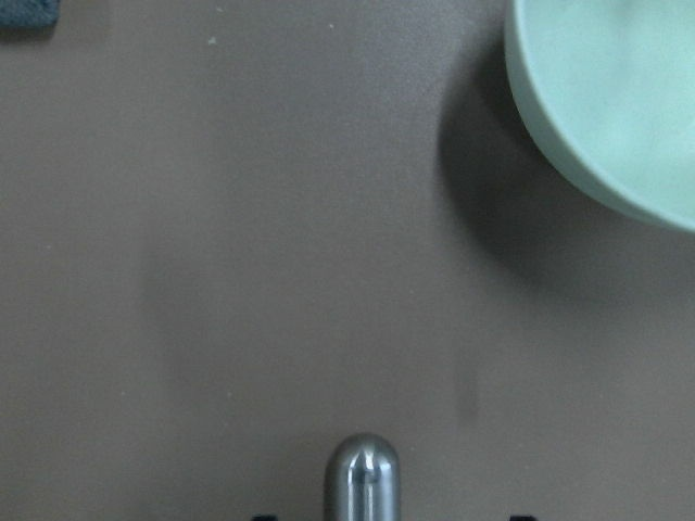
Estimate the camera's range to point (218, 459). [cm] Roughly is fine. About 19 cm.
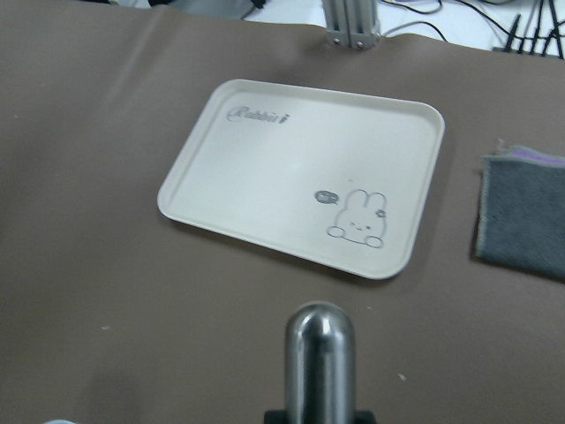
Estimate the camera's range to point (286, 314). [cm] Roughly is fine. About 41 cm.
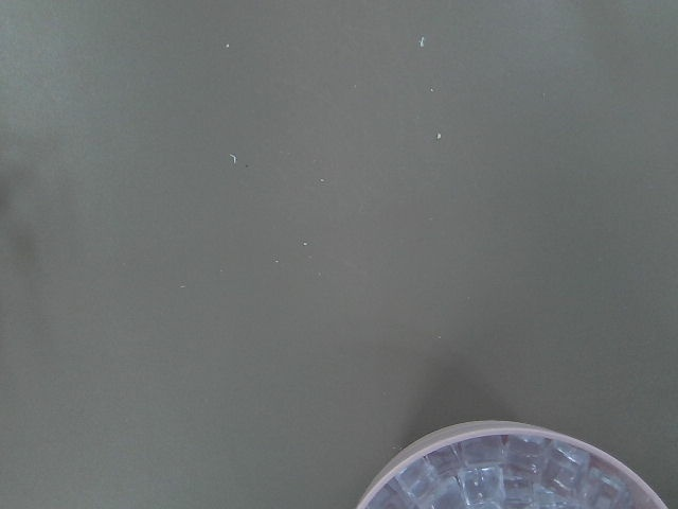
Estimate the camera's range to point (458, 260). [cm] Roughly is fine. About 36 cm.
